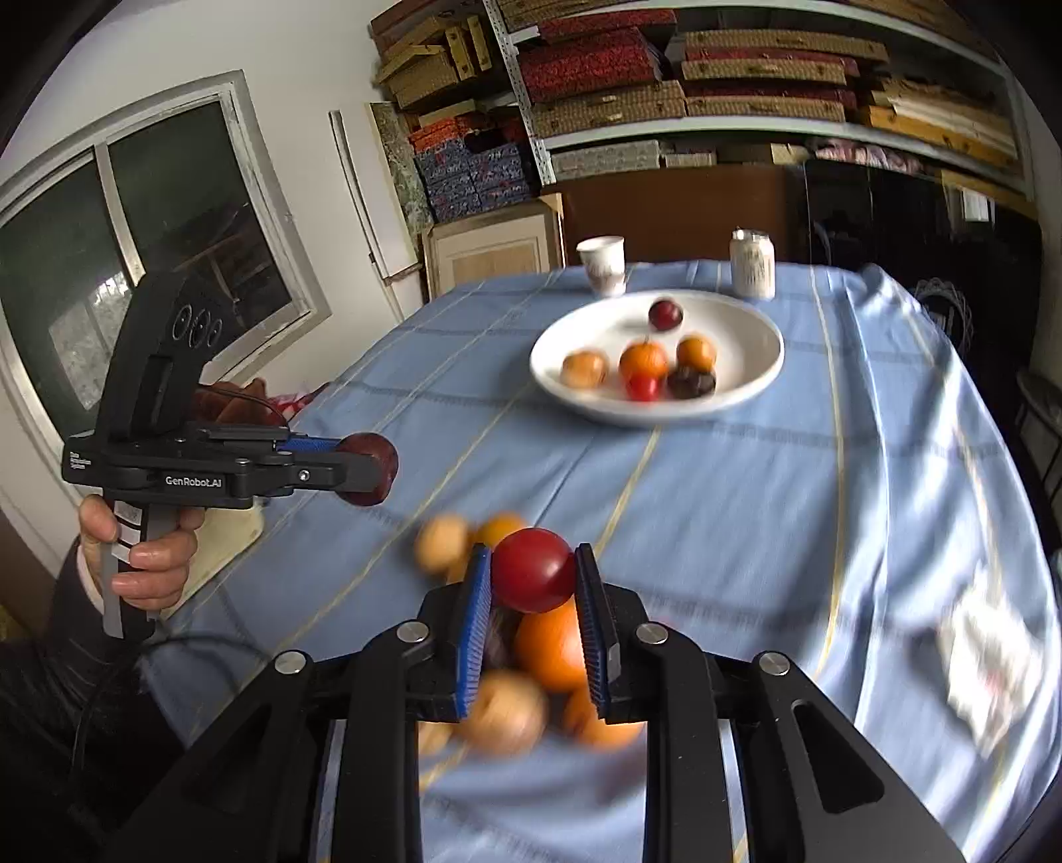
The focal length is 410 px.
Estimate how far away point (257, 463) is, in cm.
14.6
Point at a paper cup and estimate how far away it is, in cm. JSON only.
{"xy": [603, 253], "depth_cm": 55.1}
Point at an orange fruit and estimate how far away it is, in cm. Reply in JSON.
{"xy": [581, 720], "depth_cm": 15.8}
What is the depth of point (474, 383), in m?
0.477
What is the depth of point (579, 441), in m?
0.346
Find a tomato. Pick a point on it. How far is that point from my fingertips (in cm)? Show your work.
Where the fingertips would meet: at (536, 565), depth ≈ 12.9 cm
Tomato: at (532, 564), depth ≈ 11.9 cm
Forward = object depth − fingertip depth = 11.9 − 12.9 = -1.0 cm
Right of the fingertips ≈ -0.1 cm
Down from the fingertips ≈ -0.3 cm
Straight-line distance = √(forward² + right² + down²) = √((-1.0)² + (-0.1)² + (-0.3)²) = 1.0 cm
